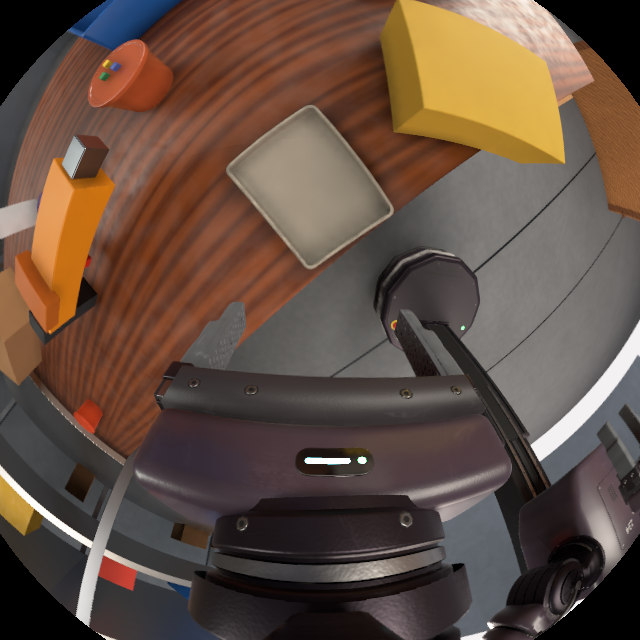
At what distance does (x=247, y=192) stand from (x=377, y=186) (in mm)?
161

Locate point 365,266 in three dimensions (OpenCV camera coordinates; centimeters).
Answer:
(22.8, -26.8, 112.6)

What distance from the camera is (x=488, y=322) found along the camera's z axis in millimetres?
1293

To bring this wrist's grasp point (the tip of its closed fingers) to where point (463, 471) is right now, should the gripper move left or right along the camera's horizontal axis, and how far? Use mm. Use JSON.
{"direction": "right", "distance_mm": 36}

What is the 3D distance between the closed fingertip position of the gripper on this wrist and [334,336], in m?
1.167

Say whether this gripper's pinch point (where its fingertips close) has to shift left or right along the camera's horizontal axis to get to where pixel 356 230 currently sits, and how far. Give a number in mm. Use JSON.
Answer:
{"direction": "right", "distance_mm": 47}

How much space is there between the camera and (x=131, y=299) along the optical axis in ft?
1.093

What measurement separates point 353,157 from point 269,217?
0.130m

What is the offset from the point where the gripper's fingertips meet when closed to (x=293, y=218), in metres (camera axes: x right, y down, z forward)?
(-0.036, -0.130, 0.116)

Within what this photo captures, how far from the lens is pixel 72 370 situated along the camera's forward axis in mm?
442

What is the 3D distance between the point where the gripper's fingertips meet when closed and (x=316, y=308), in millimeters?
1075

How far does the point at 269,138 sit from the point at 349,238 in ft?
0.556

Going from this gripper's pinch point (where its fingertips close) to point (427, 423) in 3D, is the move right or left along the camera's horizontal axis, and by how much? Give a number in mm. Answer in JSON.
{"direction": "right", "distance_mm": 31}

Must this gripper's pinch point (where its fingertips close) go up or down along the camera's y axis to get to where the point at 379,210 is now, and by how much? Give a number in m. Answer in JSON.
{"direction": "up", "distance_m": 0.142}

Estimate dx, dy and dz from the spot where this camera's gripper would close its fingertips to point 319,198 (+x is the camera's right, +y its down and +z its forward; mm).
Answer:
(-2, -153, 104)

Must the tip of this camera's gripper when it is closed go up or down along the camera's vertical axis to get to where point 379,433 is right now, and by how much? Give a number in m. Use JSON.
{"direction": "down", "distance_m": 0.032}

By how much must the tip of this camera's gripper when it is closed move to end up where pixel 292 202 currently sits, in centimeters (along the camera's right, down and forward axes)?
(-3.7, -14.9, 10.6)

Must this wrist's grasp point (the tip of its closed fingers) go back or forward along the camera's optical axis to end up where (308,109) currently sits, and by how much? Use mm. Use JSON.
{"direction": "forward", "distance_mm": 36}

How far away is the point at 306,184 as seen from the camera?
258mm

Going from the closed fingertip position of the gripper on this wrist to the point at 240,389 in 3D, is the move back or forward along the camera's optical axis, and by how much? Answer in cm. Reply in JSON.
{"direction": "back", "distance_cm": 9.5}
